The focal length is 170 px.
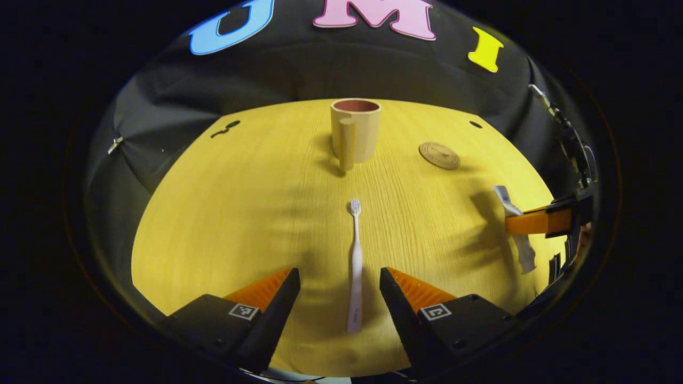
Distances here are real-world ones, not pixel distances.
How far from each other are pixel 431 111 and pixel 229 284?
697mm

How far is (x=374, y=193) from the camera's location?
0.766ft

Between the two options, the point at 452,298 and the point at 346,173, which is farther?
the point at 346,173

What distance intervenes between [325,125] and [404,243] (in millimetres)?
327

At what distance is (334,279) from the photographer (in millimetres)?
159

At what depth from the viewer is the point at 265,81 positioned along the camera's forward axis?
0.385 m

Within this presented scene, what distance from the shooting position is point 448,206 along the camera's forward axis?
215 mm

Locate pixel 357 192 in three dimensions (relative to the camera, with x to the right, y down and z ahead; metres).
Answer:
(0.022, -0.007, 0.235)

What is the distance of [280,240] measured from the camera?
18.8 cm

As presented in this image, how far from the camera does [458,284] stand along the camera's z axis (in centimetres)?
14.3

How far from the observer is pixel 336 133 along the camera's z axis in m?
0.237

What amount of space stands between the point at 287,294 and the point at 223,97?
0.671 metres

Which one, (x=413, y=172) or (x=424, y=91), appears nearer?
(x=413, y=172)

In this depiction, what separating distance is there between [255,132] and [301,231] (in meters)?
0.332

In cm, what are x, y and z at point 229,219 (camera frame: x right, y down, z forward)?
(-15.9, 3.7, 20.3)

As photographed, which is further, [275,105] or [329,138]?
[275,105]

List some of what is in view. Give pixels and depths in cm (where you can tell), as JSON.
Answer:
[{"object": "yellow wooden desktop", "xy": [240, 214], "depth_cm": 21.0}, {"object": "beige cup", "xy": [355, 130], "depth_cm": 19.0}, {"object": "round coaster", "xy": [439, 155], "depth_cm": 29.1}, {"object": "toothpaste tube", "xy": [525, 253]}, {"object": "pale pink toothbrush", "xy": [355, 266], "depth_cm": 16.2}]

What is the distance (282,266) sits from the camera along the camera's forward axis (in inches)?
6.57
